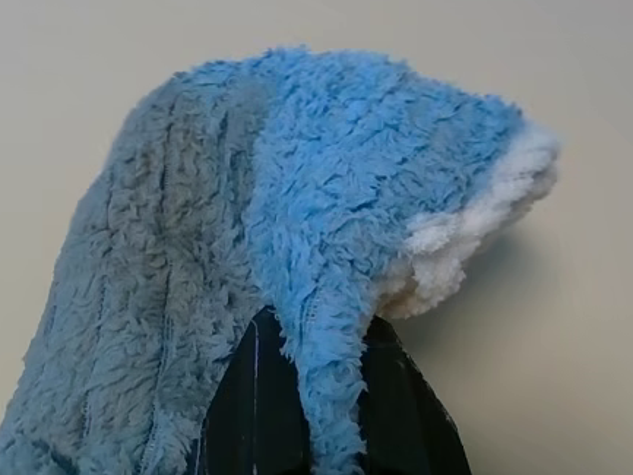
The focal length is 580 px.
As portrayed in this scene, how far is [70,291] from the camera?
0.111 m

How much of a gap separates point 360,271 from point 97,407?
5.3cm

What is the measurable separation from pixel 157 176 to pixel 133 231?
13mm

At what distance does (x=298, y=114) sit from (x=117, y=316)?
5.6cm

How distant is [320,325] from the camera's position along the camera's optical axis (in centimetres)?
9.5

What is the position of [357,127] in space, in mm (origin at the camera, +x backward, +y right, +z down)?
(-120, 8, -22)

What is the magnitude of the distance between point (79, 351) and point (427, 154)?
7.8 cm

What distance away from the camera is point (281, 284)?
10.5cm

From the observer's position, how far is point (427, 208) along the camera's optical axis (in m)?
0.114

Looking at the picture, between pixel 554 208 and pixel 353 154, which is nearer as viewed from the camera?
pixel 353 154

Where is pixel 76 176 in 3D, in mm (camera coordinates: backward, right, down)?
(-191, -81, -21)

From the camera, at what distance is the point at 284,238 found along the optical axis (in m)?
0.108

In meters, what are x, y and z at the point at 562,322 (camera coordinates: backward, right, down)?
(-0.157, 0.065, 0.023)

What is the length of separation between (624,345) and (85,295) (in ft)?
0.438

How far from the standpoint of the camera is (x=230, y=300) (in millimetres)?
116

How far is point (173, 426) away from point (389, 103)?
77 millimetres

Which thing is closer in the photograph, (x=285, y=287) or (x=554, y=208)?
(x=285, y=287)

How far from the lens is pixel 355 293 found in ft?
0.331

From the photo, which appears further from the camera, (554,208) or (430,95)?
(554,208)

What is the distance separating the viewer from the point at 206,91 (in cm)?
13.1

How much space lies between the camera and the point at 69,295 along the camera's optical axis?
0.362ft
